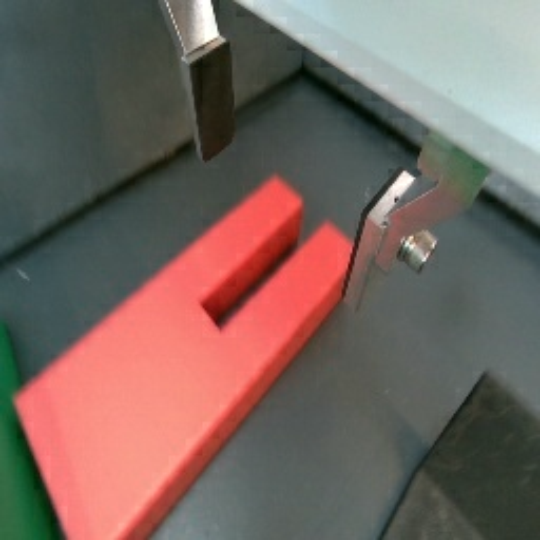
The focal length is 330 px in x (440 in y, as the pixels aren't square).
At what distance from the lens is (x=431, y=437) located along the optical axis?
150mm

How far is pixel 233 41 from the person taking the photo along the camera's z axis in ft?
0.823

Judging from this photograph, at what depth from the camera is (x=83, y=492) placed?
0.376 ft

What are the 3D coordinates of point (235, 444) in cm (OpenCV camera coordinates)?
(-1.3, 5.9, 14.7)

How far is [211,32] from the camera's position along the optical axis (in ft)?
0.453

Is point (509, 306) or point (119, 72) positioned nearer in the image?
point (509, 306)

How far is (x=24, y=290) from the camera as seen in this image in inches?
7.22

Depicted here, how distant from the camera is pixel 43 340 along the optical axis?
169 mm

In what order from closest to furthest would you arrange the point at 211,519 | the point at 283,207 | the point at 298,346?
the point at 211,519 → the point at 298,346 → the point at 283,207

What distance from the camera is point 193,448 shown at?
0.405ft

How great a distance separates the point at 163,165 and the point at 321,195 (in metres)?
0.113

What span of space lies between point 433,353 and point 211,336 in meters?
0.115

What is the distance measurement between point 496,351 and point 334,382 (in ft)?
0.292

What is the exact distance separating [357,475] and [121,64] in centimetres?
22.4

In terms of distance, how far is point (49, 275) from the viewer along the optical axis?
189 millimetres

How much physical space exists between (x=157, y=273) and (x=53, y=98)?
0.100 m

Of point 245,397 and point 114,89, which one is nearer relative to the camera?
point 245,397

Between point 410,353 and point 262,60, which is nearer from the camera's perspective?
point 410,353

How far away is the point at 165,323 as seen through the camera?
5.81 inches

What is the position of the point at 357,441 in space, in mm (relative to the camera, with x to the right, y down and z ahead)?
(43, 59, 149)

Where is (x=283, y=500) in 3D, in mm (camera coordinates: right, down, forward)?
(8, 73, 137)

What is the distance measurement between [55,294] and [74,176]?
0.056 m

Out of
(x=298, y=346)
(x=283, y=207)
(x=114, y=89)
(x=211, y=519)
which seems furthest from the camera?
(x=114, y=89)
